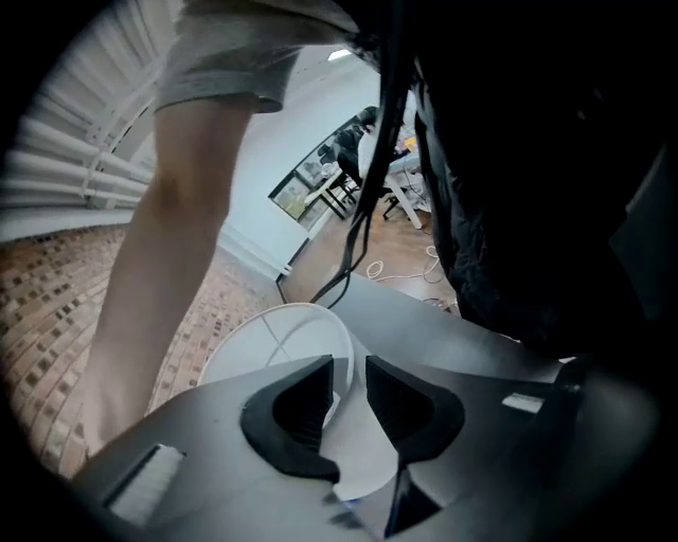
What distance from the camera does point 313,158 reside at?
322.4 cm

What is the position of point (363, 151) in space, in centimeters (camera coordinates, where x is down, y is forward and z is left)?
(-112.2, 126.2, -18.8)

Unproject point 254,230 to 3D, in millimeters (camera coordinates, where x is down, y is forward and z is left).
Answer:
(-862, 2901, 1768)

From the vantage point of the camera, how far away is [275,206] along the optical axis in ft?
9.91

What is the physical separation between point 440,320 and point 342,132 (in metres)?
2.07

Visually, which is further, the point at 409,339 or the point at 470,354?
the point at 409,339

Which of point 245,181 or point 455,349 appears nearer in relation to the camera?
point 455,349

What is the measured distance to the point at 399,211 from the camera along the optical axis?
6.564 ft

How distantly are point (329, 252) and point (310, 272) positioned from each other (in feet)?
1.56

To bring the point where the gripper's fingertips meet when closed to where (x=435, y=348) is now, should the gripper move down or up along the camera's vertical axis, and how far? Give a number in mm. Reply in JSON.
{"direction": "down", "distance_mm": 119}

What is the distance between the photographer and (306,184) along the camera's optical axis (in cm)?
337.5

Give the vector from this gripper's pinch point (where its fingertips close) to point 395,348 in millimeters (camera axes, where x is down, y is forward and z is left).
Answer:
(142, 271, -127)

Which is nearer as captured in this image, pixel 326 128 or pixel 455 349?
pixel 455 349

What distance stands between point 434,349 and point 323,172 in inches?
121.14

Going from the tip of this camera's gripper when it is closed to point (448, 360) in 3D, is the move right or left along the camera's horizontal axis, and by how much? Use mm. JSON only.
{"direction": "right", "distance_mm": 216}

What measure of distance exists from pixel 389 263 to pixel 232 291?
1.82 meters

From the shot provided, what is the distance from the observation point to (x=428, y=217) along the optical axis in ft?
5.18

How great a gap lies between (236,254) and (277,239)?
34.53 inches

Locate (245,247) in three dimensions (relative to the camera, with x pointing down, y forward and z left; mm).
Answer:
(-510, 2811, 1909)

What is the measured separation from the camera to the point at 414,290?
1277mm

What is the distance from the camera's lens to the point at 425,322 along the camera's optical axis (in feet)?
1.21

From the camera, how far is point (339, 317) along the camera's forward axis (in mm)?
585

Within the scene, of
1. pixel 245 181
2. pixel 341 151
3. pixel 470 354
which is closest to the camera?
pixel 470 354

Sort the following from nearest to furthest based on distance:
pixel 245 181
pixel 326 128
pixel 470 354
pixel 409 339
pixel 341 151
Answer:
pixel 470 354
pixel 409 339
pixel 341 151
pixel 245 181
pixel 326 128

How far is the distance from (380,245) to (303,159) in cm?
275.6

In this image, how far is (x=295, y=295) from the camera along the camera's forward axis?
2620 millimetres

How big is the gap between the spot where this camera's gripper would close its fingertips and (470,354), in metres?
0.31
